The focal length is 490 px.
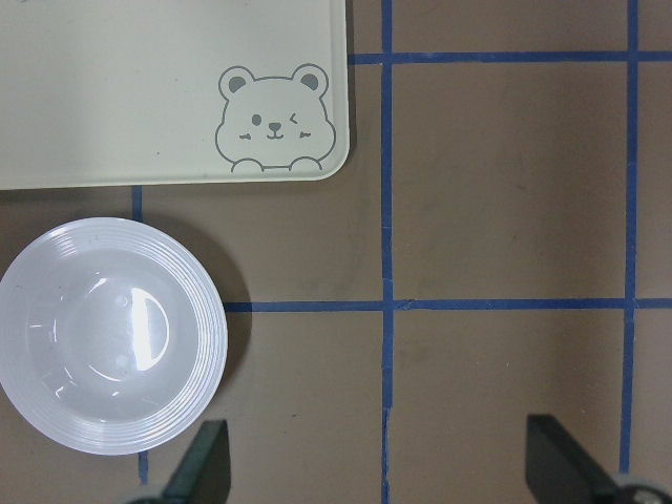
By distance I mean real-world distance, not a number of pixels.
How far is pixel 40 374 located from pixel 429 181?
16.53 inches

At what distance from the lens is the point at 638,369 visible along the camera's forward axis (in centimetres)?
48.2

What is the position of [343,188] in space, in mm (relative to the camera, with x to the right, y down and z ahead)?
(1, -59, 474)

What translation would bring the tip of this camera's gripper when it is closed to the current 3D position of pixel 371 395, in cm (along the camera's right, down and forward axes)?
(1.8, 8.7, 32.5)

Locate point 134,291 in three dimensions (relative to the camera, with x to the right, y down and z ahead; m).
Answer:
(-0.203, 0.042, 0.475)

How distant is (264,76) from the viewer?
0.467m

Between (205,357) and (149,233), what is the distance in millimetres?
128

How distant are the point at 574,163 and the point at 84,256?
47.8cm

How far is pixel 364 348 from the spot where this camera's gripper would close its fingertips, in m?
0.325

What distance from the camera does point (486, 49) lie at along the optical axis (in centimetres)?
46.6

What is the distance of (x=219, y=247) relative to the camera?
18.83 inches

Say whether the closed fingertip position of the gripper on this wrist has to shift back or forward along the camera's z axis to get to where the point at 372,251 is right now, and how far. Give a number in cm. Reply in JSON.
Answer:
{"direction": "forward", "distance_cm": 31.8}

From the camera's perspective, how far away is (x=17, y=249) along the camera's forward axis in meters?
0.479

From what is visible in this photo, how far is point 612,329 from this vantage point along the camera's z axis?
480 millimetres

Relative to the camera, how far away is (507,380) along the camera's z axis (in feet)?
1.586

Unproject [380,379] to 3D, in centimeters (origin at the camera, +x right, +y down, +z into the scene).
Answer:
(3.8, 13.1, 48.4)

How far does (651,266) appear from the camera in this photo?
47.6cm

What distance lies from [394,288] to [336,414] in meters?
0.139

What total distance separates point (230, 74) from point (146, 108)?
0.088 meters

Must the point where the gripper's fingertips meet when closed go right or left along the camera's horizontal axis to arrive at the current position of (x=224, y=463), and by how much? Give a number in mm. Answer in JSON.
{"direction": "left", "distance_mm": 45}

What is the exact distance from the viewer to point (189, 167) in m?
0.472

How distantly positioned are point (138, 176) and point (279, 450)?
306 mm
